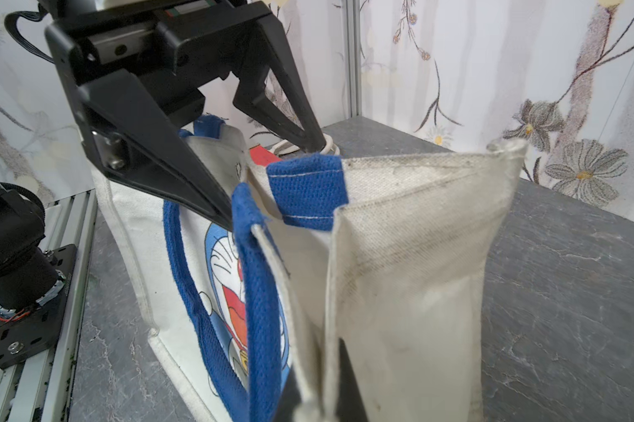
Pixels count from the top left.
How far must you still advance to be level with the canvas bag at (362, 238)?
2.4 cm
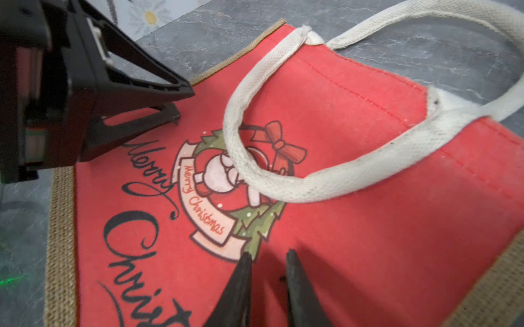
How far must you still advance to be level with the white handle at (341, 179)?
3.3 cm
